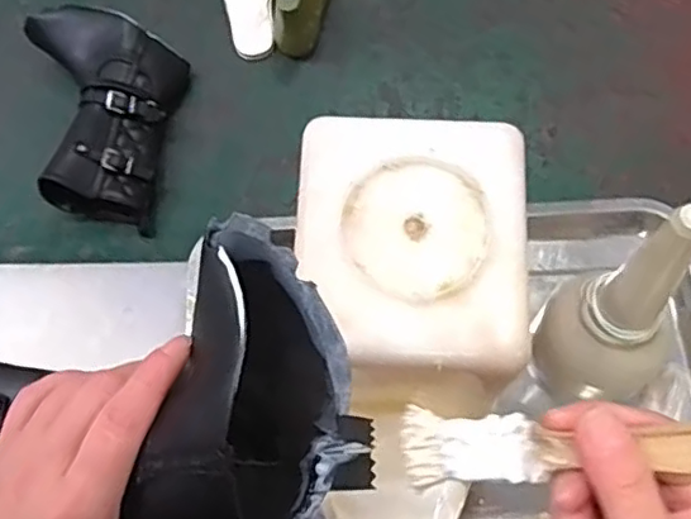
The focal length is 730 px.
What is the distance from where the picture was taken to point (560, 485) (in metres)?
0.271

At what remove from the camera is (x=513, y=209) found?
1.339 ft

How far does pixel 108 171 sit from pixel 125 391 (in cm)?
39.9

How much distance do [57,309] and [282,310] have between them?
11.88 inches

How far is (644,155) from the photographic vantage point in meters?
0.674

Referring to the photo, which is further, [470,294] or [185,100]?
[185,100]

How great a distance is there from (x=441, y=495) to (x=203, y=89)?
45.5cm

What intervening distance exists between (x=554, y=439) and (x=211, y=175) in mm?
468

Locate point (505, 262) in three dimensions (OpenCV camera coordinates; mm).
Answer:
(86, 2, 395)

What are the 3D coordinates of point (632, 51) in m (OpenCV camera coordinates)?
(0.284, -0.206, 0.735)

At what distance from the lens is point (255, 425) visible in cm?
33.4

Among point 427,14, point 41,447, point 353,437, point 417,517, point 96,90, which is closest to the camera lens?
point 41,447

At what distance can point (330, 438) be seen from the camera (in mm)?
325

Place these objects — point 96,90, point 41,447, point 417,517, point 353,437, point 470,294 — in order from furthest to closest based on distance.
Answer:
point 96,90 > point 417,517 > point 470,294 > point 353,437 > point 41,447

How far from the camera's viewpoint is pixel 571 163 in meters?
0.686

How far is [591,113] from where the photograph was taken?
707 millimetres

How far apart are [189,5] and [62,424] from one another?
59.5cm

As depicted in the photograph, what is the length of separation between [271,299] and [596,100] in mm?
502

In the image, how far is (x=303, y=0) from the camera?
0.719 metres

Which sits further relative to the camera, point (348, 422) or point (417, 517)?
point (417, 517)

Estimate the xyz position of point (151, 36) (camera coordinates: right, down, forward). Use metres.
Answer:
(-0.187, -0.215, 0.709)

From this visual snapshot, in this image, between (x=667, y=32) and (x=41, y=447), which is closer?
(x=41, y=447)

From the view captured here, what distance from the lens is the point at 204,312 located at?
292mm
